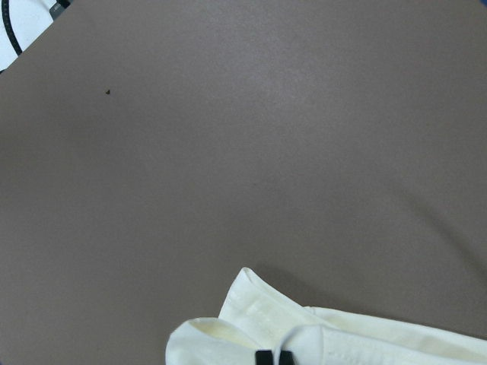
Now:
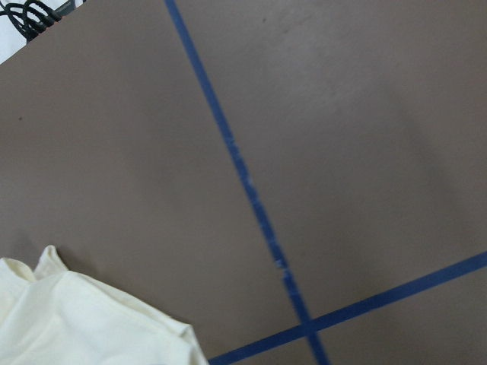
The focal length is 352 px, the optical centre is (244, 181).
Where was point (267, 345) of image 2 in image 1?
out of view
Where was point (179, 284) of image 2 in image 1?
out of view
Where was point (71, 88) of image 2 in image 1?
[187, 23]
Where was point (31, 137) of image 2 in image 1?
[135, 114]
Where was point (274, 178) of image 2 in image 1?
out of view
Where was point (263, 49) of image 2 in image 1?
out of view
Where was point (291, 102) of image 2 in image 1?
out of view
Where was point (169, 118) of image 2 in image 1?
[384, 14]
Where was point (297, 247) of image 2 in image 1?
out of view
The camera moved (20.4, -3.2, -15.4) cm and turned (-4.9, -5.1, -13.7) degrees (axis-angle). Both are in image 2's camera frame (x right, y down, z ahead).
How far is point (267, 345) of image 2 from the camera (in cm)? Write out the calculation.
Same point in image 1: out of view, so can't triangulate
Depth by eye ≈ 30.5 cm
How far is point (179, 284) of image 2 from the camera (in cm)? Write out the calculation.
Same point in image 1: out of view, so can't triangulate
Depth by eye ≈ 33.3 cm
